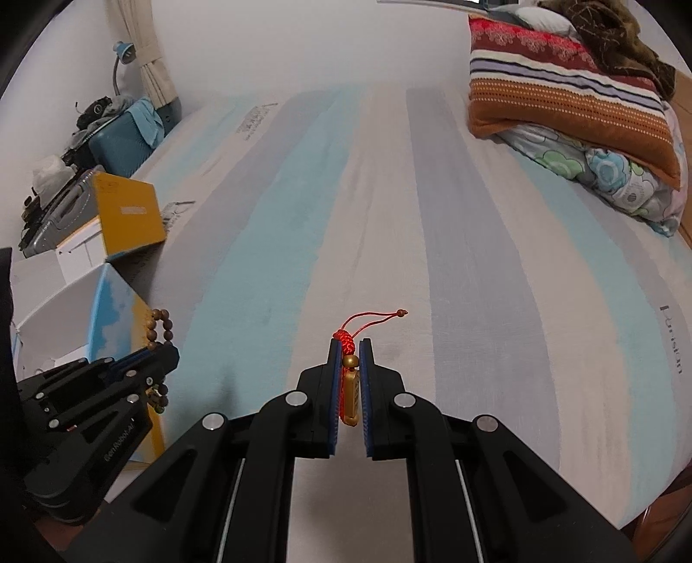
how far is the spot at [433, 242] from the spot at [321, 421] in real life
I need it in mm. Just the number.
342
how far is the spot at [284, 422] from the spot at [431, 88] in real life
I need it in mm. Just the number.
1119
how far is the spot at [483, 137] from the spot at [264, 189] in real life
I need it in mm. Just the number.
618
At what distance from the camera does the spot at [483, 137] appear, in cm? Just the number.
62.3
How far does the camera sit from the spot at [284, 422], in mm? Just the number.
64
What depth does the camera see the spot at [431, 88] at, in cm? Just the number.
79.7
